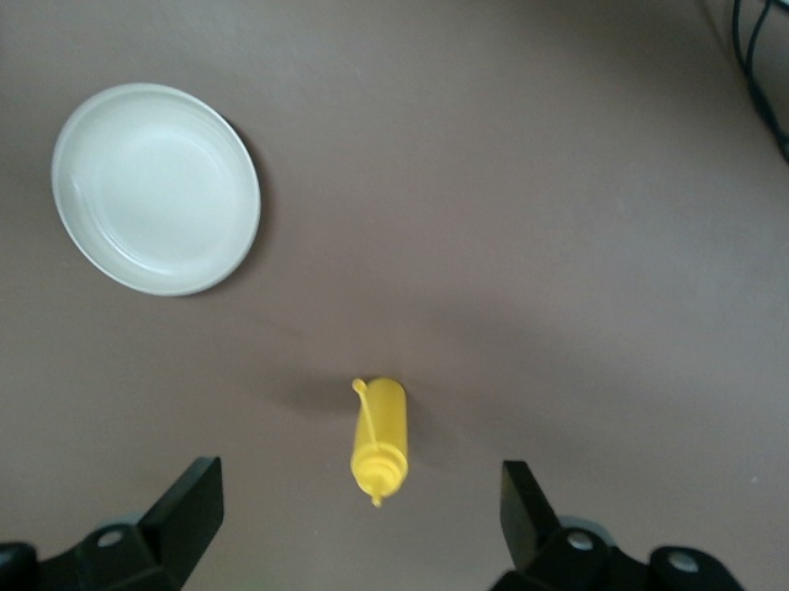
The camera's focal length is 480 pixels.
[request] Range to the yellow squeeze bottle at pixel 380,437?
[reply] about 412 millimeters
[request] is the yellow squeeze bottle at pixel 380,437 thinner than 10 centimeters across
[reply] yes
